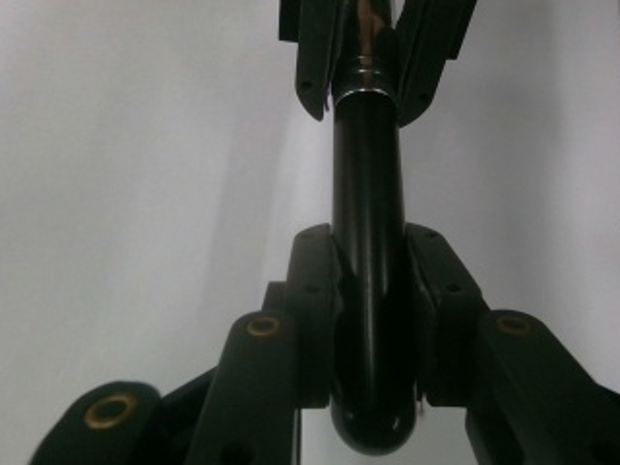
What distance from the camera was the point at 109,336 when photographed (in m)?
0.15

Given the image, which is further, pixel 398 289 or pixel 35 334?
pixel 35 334

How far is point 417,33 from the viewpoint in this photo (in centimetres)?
8.8

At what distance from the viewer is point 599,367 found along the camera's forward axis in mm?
149

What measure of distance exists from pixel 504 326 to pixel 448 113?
13.5cm

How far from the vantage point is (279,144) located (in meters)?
0.17

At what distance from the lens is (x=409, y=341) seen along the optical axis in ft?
0.27

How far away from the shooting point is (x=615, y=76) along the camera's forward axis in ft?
0.62

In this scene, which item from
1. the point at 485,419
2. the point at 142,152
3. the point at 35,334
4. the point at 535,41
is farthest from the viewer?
the point at 535,41

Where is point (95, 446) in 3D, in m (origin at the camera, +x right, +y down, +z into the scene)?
(-0.025, 0.025, 0.051)

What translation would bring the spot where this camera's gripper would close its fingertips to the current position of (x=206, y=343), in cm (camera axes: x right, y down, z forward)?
(-5.0, 3.1, 3.5)

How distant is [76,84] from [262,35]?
3.20 inches

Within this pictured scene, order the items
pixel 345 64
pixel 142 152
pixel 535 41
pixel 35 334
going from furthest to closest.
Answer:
1. pixel 535 41
2. pixel 142 152
3. pixel 35 334
4. pixel 345 64

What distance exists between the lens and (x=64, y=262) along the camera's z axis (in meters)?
0.15

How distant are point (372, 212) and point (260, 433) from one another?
51mm

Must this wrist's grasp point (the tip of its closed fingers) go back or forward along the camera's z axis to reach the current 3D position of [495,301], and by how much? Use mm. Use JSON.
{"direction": "forward", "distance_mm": 42}

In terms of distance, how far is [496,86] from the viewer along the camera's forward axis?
18.5cm

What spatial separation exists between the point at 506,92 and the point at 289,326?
0.547 ft

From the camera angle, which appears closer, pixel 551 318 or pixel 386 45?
pixel 386 45

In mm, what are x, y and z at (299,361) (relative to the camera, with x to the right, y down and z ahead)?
(-2, 20, 64)

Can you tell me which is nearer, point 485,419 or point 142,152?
point 485,419

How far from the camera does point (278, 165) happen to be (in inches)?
6.67

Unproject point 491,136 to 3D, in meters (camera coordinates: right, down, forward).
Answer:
(0.078, -0.041, 0.177)

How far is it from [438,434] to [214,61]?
17.2cm

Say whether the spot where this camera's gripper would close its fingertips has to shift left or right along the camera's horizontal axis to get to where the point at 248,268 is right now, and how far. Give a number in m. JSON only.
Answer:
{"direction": "left", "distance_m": 0.036}

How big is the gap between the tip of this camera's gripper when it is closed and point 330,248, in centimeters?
2.6
